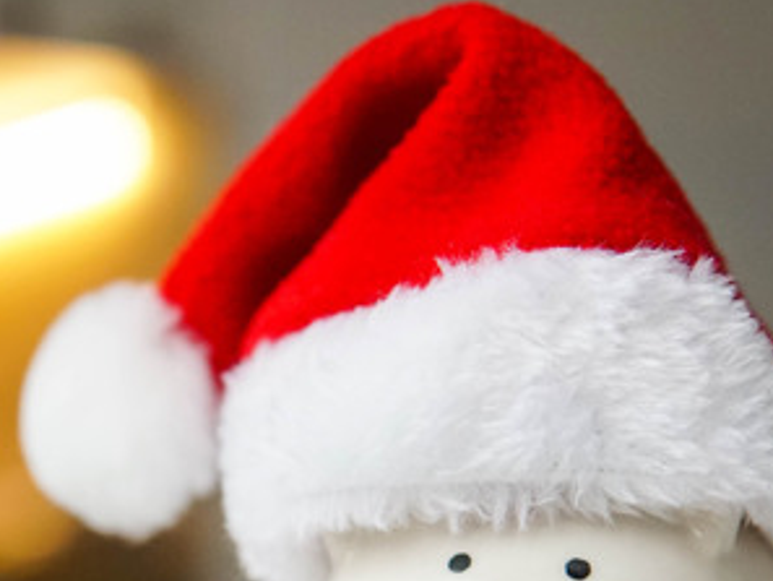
Operator: I need the width of the white pom pom at x=121, y=412.
Robot: Somewhere near 32 millimeters.
Operator: Calculate the distance from the white fur trim on hat at x=542, y=418 to the santa hat at x=443, y=332.
Robot: I'd say 20 millimeters.
